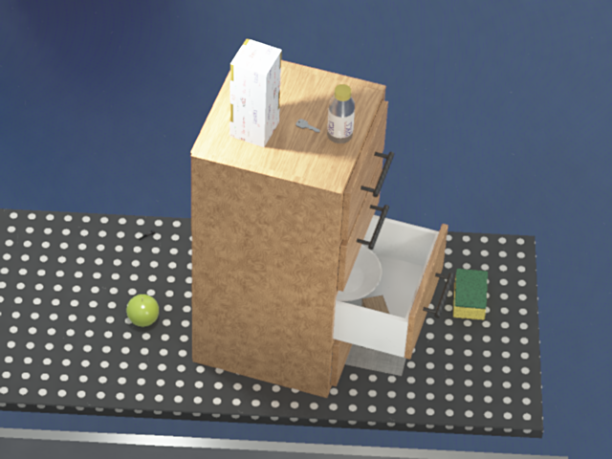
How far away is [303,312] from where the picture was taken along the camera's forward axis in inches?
161.42

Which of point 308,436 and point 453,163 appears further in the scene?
point 453,163

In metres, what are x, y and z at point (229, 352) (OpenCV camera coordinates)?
(-0.151, 0.241, 4.263)

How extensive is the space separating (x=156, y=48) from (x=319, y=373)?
75.02 inches

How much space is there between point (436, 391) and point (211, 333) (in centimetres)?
46.1

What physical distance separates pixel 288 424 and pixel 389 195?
142.8 centimetres

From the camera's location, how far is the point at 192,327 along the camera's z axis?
424.0cm

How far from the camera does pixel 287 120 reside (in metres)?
3.940

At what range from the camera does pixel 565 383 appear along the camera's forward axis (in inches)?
204.73

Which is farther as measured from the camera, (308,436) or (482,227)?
(482,227)

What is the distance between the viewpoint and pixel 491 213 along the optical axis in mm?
5553

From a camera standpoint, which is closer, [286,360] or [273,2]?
[286,360]

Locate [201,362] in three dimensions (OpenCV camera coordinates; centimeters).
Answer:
(-20.8, 26.5, 431.6)

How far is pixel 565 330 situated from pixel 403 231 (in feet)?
3.888

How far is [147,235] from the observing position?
452.7 cm

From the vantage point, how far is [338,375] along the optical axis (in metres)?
4.272

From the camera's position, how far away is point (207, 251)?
4.054 metres
